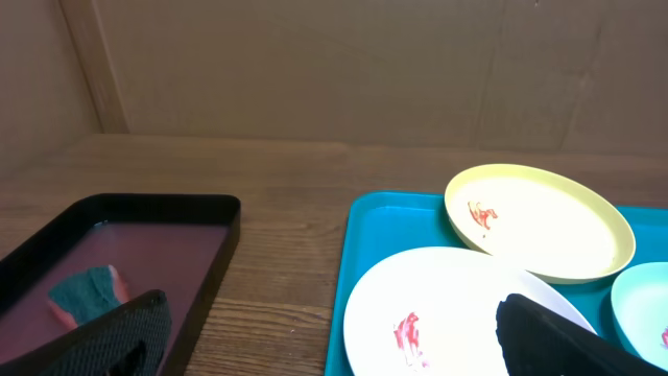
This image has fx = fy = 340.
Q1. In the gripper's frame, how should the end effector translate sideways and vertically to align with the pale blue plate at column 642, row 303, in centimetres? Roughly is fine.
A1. 27 to the right, 14 down

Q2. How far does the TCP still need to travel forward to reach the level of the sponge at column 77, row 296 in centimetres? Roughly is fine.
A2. 13

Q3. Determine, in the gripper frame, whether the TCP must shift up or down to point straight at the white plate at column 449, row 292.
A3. down

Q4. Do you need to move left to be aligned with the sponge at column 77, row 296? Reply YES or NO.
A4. YES

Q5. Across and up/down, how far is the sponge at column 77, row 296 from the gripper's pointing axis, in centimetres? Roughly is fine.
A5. 21 to the left, 12 down

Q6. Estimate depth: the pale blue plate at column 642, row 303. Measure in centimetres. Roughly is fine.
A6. 29

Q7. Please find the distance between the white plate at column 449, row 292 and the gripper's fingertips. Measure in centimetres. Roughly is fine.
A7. 25

